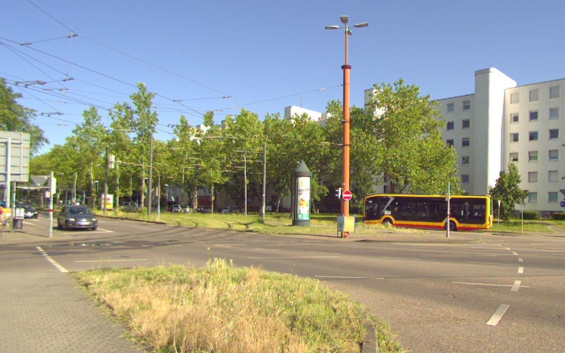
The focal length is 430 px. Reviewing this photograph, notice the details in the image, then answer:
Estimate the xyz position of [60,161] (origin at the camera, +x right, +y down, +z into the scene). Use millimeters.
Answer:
(-33533, -2038, 70735)

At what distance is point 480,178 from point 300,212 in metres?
35.1

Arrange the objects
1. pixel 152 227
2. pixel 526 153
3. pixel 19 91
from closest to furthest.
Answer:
pixel 152 227 → pixel 526 153 → pixel 19 91

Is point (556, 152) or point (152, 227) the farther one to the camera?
point (556, 152)

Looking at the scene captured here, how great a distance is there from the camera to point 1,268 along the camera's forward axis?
33.5 ft

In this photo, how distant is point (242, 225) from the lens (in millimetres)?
31497

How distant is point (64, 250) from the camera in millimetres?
14755

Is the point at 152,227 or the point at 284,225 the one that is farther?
the point at 284,225

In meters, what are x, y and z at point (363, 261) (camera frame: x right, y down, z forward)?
(2.15, 2.15, 11.14)

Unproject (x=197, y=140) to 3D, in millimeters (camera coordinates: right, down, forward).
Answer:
(-11181, -4586, 60249)

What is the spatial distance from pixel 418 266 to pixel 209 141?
5216 cm

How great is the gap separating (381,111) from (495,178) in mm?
15711

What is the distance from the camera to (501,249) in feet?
50.5

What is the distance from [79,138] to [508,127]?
6612 centimetres

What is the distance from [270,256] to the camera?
1241 centimetres

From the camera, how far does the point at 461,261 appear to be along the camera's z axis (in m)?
11.4

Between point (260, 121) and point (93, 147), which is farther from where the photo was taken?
point (93, 147)

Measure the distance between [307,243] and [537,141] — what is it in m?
52.6

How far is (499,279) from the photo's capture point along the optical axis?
323 inches

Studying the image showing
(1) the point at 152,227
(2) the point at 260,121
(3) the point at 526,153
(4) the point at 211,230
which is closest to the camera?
(4) the point at 211,230

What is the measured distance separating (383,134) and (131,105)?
28290 mm

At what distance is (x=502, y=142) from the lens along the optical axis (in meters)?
60.4

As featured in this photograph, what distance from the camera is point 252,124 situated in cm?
5298
